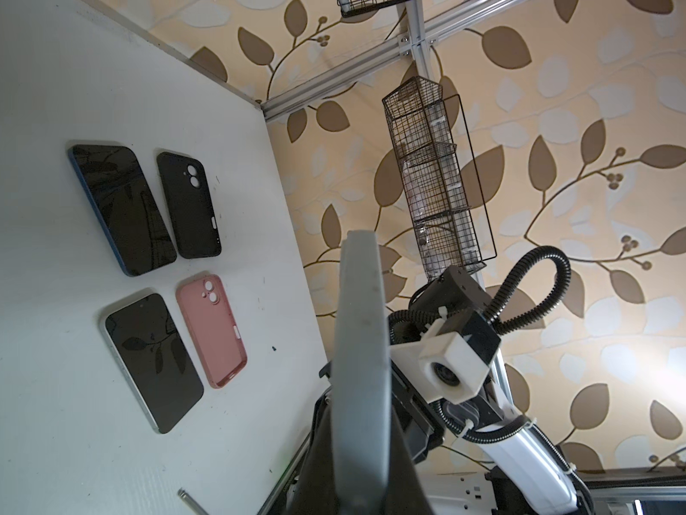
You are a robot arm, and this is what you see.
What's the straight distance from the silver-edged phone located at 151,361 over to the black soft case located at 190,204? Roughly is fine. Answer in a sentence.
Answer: I'd say 9 inches.
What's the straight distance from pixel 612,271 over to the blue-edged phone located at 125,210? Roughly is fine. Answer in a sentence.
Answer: I'd say 34 inches.
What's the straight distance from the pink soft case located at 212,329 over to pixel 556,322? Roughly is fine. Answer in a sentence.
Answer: I'd say 28 inches.
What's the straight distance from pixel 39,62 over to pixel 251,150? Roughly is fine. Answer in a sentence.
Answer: I'd say 14 inches.
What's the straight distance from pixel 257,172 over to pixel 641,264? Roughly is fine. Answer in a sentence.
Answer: I'd say 33 inches.
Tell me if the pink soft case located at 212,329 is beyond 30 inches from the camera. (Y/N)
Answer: N.
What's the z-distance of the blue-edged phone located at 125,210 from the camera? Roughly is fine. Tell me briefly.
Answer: 14 inches, roughly.
